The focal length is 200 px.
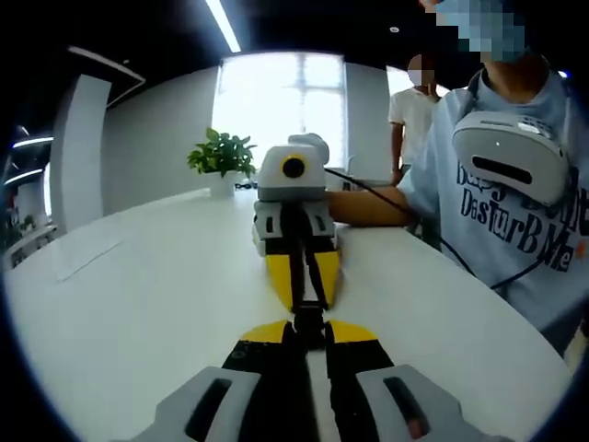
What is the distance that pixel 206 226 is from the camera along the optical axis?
377 mm

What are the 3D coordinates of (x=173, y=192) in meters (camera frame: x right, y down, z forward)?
(-1.842, -0.566, 2.289)

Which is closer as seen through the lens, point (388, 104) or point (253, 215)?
point (253, 215)

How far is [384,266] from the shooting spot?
0.694 feet

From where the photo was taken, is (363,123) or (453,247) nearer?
(453,247)

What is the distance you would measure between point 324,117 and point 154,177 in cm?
258.1

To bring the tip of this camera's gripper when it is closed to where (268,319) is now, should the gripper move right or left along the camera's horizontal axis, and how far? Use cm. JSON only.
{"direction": "left", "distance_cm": 2.3}

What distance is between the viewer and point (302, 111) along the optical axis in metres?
2.185

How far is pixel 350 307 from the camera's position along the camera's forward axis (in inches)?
5.75

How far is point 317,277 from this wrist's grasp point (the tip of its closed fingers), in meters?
0.038

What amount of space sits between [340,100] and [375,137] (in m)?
0.693

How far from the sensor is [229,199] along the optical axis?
2.563 feet

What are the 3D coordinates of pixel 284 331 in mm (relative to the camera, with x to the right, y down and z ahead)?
(-10, 51, 92)

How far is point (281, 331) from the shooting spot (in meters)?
0.093

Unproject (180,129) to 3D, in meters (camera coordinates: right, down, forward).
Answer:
(-1.711, -1.445, 2.050)

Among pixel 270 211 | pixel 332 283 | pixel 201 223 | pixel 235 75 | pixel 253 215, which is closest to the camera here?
pixel 332 283

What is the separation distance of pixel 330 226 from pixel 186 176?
2.735m

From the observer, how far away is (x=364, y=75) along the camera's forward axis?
1991mm

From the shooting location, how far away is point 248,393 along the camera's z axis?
0.152 feet

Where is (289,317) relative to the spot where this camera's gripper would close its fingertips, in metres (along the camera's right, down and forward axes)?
(-0.008, 0.013, 0.012)

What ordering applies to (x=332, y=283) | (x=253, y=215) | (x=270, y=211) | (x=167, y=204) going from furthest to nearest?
(x=167, y=204) > (x=253, y=215) > (x=270, y=211) > (x=332, y=283)

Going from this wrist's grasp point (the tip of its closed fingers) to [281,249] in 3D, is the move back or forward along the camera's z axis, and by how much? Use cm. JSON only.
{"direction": "forward", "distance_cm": 4.5}

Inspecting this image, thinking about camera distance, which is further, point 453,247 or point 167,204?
point 167,204

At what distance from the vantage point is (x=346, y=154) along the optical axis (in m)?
2.330

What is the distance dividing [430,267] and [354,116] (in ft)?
8.458

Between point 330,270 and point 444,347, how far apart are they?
111mm

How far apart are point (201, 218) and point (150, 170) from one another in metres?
2.798
